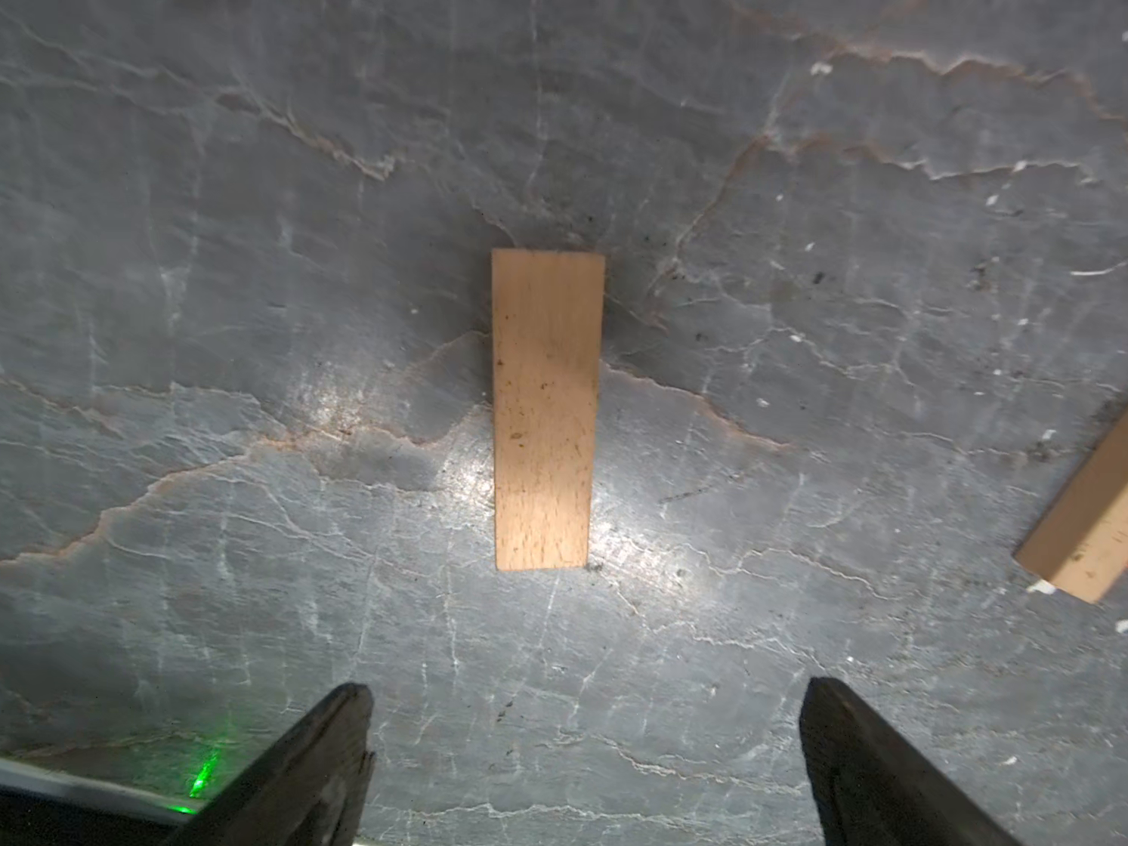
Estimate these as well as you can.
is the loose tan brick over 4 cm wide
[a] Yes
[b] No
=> b
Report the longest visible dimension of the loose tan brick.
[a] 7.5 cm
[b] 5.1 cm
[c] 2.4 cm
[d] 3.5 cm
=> a
